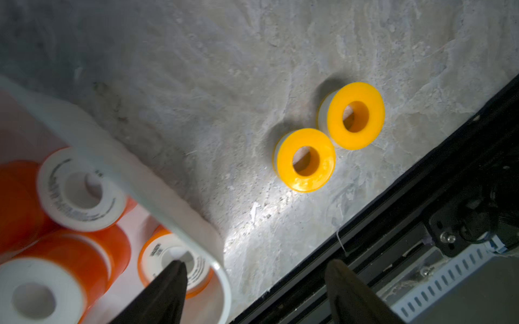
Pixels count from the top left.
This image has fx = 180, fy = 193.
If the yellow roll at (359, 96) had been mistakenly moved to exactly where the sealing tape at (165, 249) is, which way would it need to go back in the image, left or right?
right

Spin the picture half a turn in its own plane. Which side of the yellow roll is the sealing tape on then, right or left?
right

